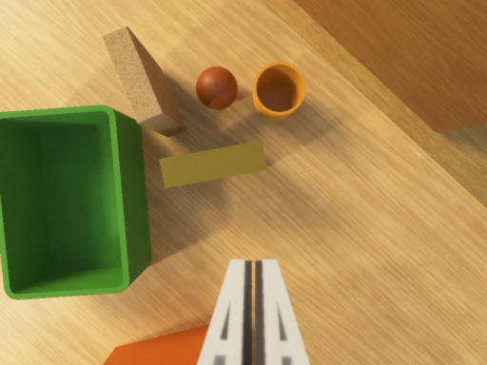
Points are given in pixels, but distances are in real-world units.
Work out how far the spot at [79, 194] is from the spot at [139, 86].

160 mm.

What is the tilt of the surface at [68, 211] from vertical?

90°.

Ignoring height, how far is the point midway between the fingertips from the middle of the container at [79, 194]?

168 mm.

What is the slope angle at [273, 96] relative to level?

0°.

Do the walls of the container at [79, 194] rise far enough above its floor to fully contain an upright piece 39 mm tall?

Yes.

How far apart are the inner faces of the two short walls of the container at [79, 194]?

158 mm.

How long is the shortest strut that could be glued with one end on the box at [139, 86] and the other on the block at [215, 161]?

29 mm.

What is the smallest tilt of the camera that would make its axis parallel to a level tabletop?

88°.

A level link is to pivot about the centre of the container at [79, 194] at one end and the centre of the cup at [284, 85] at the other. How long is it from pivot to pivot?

224 mm.

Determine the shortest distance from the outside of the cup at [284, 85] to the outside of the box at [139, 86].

76 mm.

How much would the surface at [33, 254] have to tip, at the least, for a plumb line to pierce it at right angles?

90°.

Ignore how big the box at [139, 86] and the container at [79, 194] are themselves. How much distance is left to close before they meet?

23 mm.

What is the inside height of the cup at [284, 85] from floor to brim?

46 mm.

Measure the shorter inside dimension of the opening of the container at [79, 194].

103 mm.

